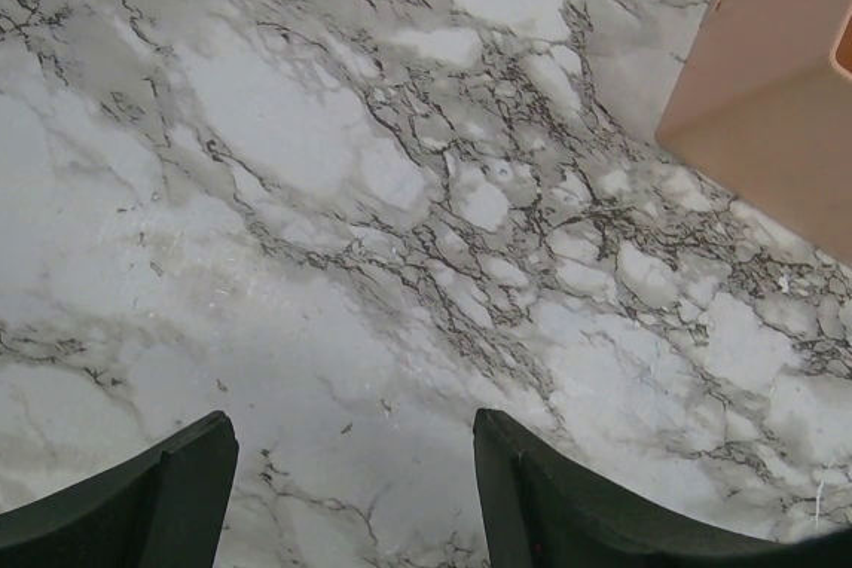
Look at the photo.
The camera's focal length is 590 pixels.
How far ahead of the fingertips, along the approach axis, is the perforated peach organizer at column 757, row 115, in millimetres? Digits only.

140

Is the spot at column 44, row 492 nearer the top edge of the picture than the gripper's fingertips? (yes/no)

no

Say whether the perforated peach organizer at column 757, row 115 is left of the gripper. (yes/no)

no

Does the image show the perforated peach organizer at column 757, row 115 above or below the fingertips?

above

